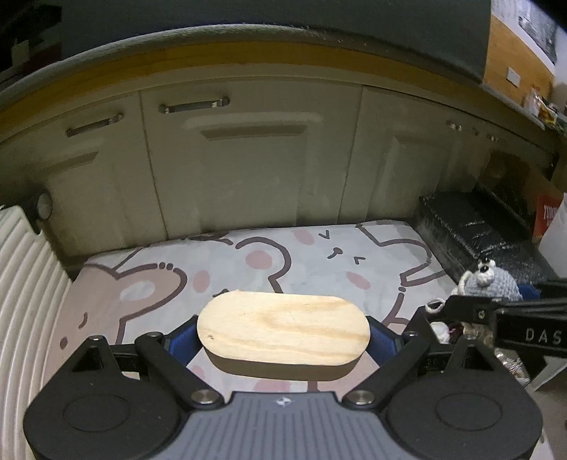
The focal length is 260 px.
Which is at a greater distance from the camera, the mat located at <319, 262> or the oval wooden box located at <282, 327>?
mat
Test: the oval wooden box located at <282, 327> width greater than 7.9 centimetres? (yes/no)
no
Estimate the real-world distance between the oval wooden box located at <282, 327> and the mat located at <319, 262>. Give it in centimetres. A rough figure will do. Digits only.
34
